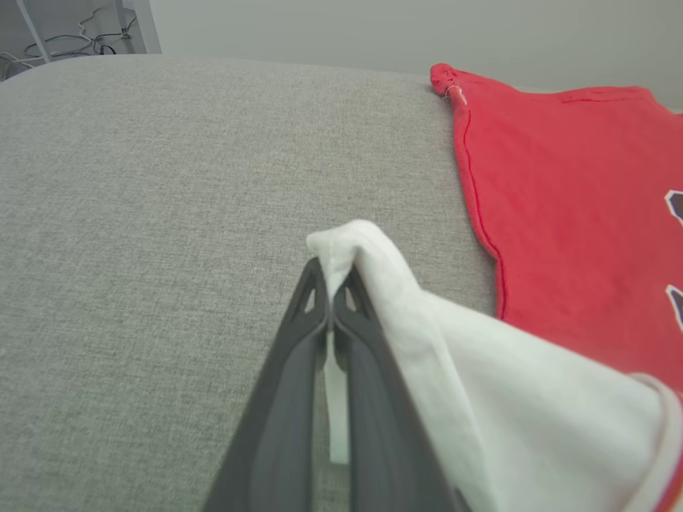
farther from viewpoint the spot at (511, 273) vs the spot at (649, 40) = The spot at (649, 40).
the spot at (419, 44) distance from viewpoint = 52.8 cm.
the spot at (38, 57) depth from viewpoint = 107.4 cm.
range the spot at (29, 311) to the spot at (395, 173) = 19.8 cm.
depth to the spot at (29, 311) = 13.8 cm.
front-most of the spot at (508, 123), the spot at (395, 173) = The spot at (395, 173).
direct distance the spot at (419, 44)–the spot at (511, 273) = 49.3 cm.
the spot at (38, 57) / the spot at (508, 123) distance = 154.6 cm.
